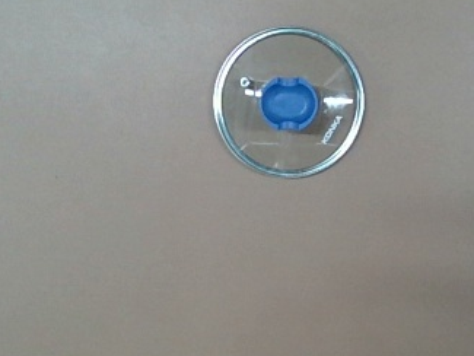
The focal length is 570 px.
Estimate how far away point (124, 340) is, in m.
0.709
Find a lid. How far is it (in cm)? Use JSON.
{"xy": [286, 88], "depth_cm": 59.5}
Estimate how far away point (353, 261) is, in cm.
68.8
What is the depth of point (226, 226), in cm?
68.2
